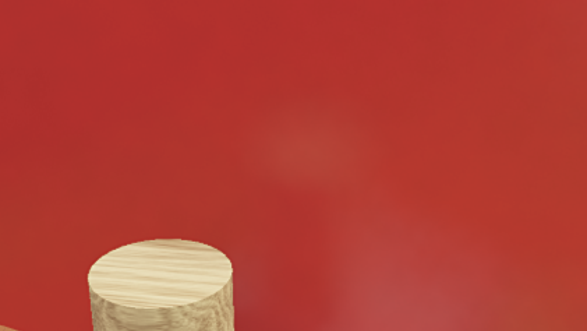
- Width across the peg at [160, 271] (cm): 4 cm
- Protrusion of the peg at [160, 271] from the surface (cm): 6 cm
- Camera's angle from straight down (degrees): 68 deg
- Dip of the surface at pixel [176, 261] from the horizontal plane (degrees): 0 deg
